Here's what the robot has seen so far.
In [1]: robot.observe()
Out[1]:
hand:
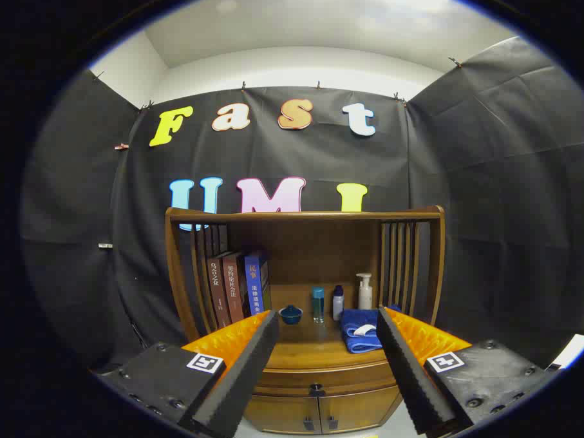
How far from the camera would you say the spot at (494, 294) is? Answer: roughly 49.0 cm
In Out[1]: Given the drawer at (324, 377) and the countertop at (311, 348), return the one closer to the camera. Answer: the drawer
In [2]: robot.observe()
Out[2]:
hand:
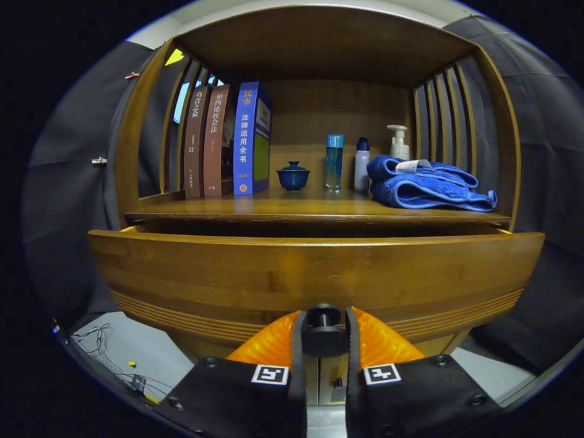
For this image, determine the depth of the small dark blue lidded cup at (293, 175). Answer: roughly 41.7 cm
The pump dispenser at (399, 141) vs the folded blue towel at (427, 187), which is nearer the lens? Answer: the folded blue towel
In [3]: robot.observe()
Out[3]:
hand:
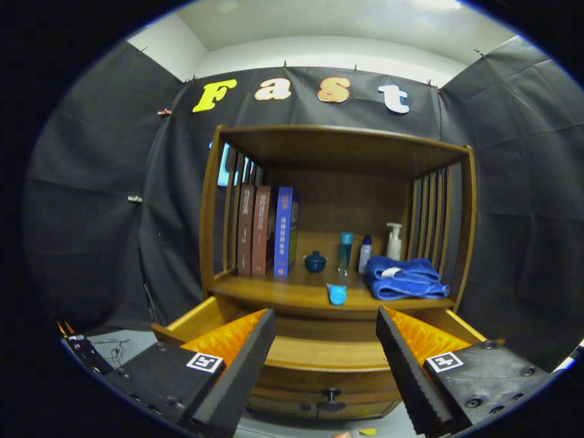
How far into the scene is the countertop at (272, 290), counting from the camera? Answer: roughly 43.9 cm
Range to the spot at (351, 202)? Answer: roughly 68.0 cm
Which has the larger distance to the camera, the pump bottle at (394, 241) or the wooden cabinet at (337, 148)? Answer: the pump bottle
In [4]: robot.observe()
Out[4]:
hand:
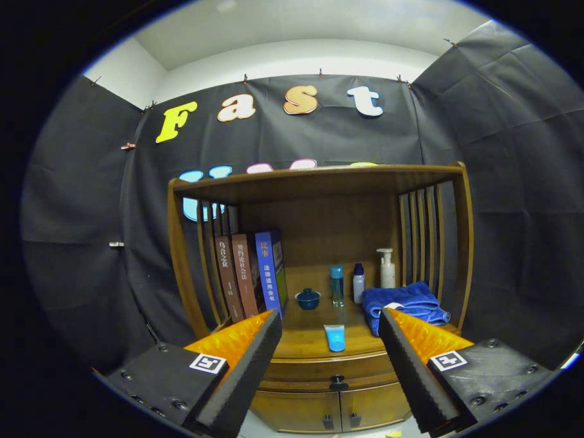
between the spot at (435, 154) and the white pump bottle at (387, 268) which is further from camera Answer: the spot at (435, 154)
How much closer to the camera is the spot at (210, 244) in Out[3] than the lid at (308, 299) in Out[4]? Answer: 12.8 cm
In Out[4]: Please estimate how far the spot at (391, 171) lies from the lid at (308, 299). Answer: roughly 42.6 cm
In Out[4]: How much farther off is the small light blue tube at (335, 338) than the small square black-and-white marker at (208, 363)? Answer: roughly 29.3 cm
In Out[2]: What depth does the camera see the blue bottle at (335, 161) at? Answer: roughly 42.6 cm
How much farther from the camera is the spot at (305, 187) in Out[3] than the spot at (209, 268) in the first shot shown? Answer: 20.2 cm
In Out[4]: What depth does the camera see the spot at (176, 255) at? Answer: roughly 32.6 cm
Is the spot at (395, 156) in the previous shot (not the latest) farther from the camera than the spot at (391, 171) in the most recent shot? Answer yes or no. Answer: yes
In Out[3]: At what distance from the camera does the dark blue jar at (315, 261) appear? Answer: roughly 57.9 cm
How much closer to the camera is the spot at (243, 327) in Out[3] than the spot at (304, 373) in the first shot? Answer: 22.3 cm
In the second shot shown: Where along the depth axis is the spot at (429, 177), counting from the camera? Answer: roughly 22.7 cm
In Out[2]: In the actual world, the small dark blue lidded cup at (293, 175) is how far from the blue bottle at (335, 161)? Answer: roughly 9.7 cm
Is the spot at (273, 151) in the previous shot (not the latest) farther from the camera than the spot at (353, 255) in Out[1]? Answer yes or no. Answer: no
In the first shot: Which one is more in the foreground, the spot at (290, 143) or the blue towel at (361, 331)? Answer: the blue towel at (361, 331)
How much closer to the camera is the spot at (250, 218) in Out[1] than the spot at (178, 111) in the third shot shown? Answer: 78.5 cm
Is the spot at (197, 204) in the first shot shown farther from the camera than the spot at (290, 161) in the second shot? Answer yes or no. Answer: yes
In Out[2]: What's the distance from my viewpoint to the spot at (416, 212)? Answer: roughly 21.0 cm
